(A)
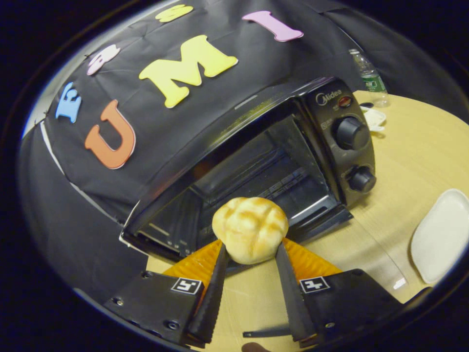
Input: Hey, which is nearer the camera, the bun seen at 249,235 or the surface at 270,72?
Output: bun seen at 249,235
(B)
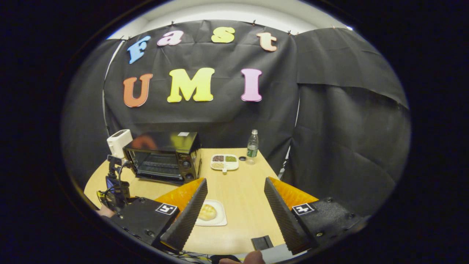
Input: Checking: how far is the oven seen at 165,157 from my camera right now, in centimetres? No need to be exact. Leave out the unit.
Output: 54
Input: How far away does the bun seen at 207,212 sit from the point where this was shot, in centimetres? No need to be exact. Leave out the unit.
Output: 31
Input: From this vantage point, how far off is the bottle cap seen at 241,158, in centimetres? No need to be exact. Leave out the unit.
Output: 68
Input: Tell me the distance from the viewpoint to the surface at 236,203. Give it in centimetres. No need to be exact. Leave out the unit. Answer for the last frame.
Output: 37
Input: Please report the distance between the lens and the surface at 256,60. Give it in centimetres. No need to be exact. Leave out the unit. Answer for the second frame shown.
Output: 80
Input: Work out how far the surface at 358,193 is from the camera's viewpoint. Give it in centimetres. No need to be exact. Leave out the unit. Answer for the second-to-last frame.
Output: 17
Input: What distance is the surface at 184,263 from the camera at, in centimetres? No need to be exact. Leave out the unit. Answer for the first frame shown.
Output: 9
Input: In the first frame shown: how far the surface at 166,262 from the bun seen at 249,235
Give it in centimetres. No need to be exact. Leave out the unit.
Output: 17
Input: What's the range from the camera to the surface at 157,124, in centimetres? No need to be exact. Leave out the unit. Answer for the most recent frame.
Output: 76
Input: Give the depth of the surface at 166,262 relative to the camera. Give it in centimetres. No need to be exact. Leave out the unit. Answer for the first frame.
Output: 19
